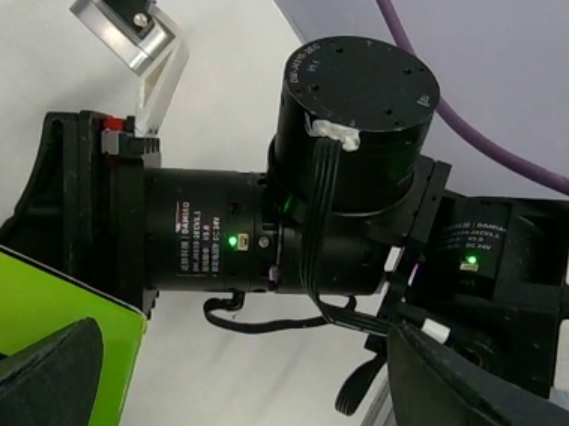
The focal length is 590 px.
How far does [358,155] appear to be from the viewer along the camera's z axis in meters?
0.20

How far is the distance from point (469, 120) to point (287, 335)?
0.30m

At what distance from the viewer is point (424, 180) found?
23.5 cm

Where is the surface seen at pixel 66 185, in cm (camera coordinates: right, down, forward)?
(-8.0, -1.0, 21.6)

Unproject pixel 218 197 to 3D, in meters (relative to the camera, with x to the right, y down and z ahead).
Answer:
(-0.027, -0.006, 0.245)

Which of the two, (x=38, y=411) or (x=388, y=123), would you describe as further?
(x=388, y=123)

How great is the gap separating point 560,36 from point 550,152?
0.358ft

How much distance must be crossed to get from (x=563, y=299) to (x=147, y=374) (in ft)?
0.78

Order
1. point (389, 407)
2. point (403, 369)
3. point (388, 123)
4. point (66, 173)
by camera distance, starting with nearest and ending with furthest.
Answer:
1. point (403, 369)
2. point (388, 123)
3. point (66, 173)
4. point (389, 407)

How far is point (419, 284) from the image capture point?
24.9 centimetres

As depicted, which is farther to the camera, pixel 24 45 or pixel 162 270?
pixel 24 45

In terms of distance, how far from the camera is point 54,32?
38.5cm

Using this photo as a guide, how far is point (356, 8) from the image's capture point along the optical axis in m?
0.59

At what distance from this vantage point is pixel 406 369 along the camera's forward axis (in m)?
0.13

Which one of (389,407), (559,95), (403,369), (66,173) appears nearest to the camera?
(403,369)

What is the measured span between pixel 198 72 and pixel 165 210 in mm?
244

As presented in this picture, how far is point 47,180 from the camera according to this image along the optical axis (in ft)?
0.73

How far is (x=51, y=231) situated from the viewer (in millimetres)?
228

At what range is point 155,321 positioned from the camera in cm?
36.6

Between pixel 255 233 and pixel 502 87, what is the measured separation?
0.40 metres

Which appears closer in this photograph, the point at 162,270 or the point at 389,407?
the point at 162,270

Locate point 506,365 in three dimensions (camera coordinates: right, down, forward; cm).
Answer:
(8.8, 6.1, 23.3)

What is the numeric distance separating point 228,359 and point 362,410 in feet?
0.45
